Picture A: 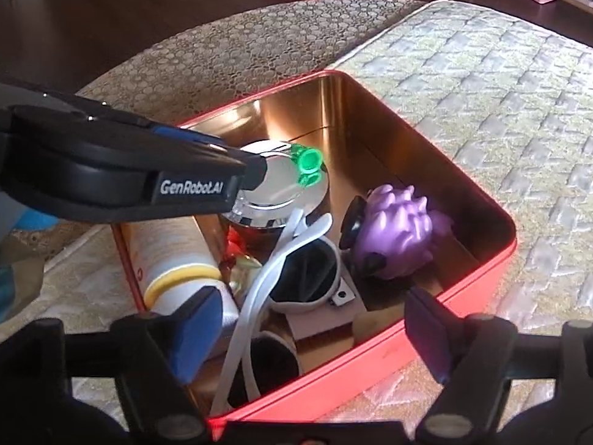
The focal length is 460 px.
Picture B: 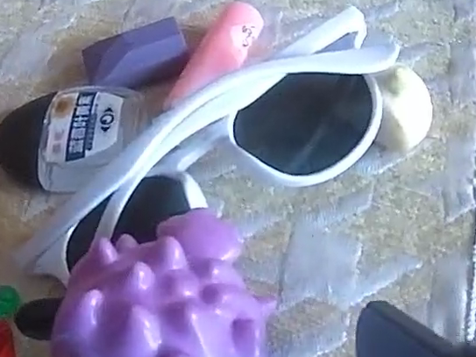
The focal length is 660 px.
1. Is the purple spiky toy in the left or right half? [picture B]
left
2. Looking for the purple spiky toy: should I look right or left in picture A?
right
